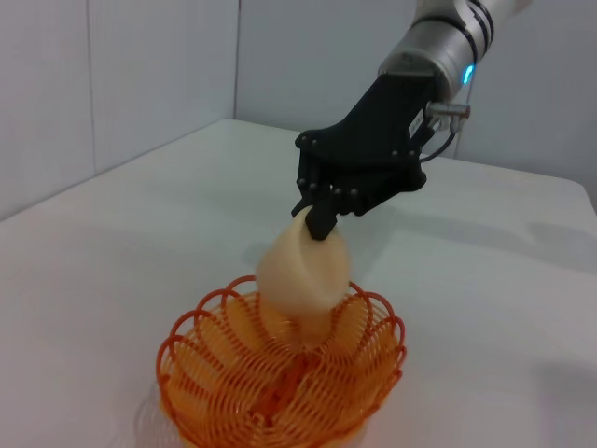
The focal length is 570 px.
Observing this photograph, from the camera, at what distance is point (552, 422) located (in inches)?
14.76

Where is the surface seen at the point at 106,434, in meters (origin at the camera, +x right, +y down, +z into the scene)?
(-0.105, 0.118, 0.324)

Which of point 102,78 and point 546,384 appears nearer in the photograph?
point 546,384

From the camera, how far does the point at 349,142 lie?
40.9cm

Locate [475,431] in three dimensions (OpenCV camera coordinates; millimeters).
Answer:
(114, 128, 359)

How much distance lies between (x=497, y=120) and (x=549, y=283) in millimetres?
382

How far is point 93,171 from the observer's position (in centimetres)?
65.5

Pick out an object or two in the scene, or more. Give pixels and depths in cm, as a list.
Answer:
- pastry (300, 278): 36.1 cm

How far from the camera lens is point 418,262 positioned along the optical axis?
56.3cm

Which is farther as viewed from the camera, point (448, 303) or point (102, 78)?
point (102, 78)

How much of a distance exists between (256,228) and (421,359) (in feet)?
0.778

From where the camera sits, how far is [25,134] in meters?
0.544

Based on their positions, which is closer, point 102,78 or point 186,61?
point 102,78

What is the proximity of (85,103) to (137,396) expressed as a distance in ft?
1.228

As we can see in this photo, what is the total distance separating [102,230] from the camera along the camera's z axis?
1.799ft

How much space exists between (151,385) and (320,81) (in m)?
0.650

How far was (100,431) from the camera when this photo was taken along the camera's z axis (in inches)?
12.79

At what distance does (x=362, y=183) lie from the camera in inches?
15.70
